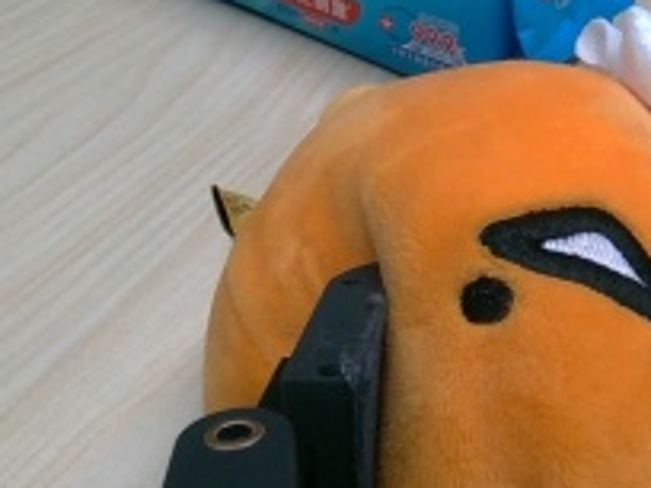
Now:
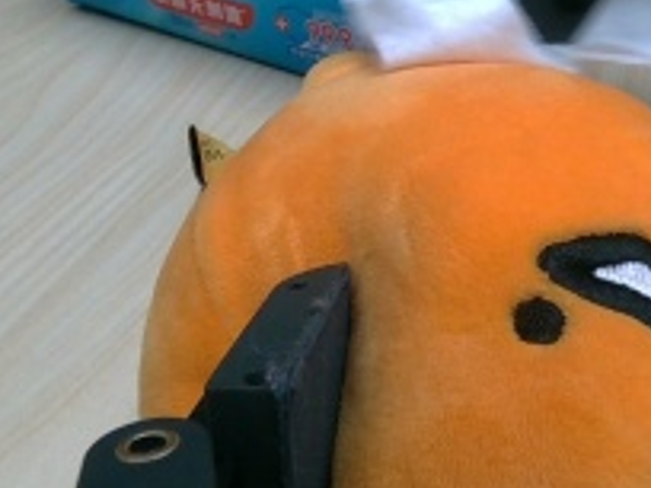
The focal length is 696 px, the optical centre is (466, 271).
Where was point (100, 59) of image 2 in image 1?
[206, 39]
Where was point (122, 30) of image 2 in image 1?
[227, 12]
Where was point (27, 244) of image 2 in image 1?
[136, 215]
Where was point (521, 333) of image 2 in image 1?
moved
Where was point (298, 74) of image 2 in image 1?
[394, 73]
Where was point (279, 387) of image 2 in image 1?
on the gripper
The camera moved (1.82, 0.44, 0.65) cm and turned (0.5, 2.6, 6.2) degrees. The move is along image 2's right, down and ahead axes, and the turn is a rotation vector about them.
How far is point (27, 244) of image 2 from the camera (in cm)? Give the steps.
Same point in image 1: (136, 215)
Lens distortion: small
Corrected for the turn = (136, 215) rotated by (-0.5, -2.6, -6.2) degrees = (93, 258)
Disparity in x = 93 − 27 = 66 px
Pixels from centre = 93 − 466 = -373 px
Depth = (focal length × move right − pixels from centre × move ahead) / disparity = (696 × 1.82 − (-373) × 0.65) / 66 = (1266.72 − (-242.45)) / 66 = 1509.17 / 66 = 22.9 cm
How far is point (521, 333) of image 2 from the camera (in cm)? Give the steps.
Same point in image 1: it moved, so can't triangulate
Estimated depth ≈ 8.5 cm
